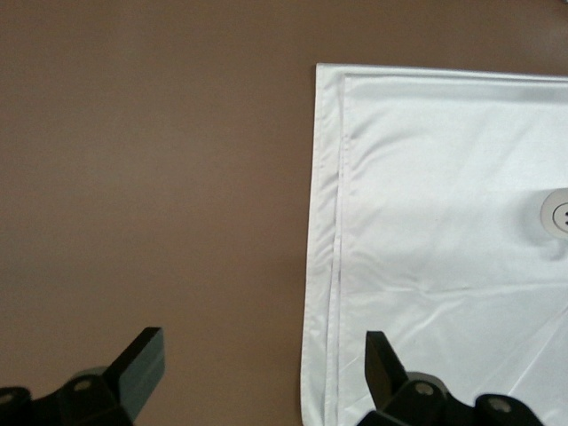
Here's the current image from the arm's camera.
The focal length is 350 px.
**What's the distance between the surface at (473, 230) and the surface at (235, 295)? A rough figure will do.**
410 millimeters

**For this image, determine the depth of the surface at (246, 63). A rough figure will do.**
528 millimeters

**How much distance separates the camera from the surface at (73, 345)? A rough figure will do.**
547 millimeters

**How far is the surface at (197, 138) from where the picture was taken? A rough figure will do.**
532 millimeters

